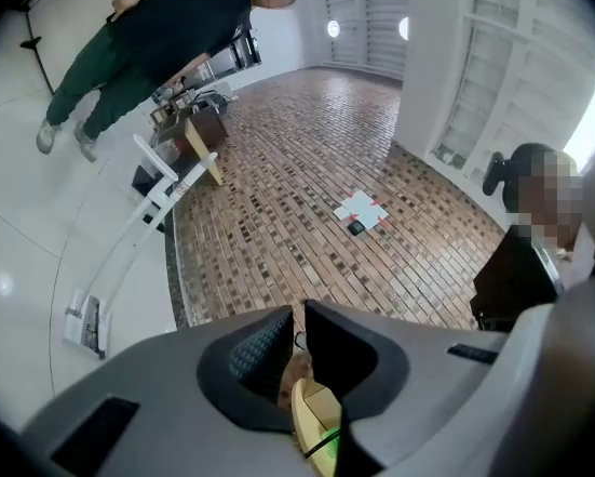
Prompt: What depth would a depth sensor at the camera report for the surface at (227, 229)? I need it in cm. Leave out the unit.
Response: 118.6

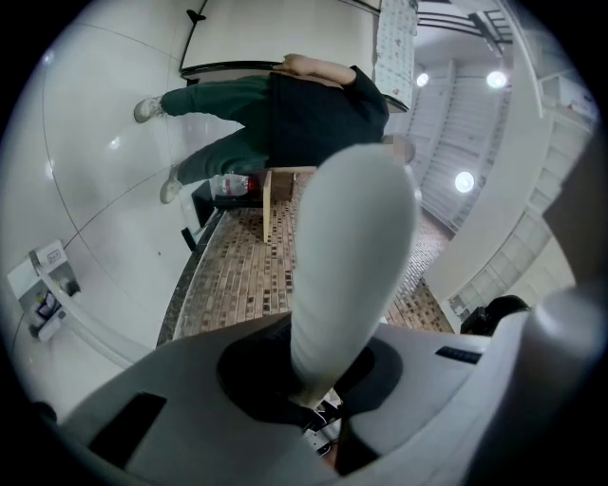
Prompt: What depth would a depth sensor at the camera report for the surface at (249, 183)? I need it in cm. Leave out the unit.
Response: 160.0

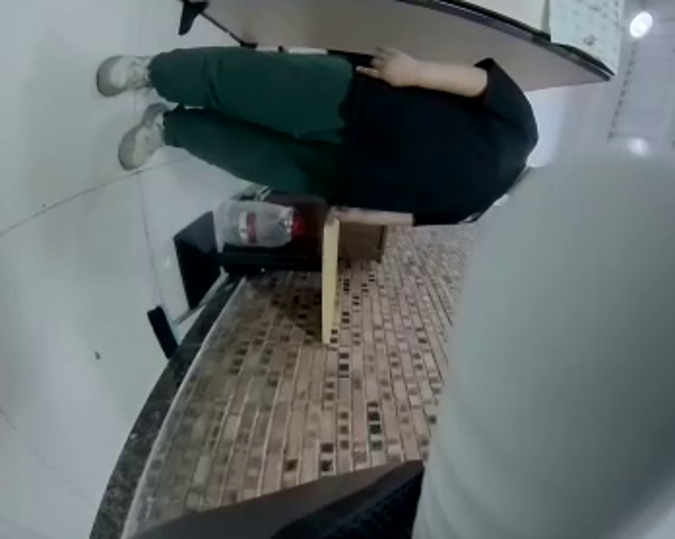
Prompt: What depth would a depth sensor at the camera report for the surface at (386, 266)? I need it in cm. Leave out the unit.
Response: 222.5

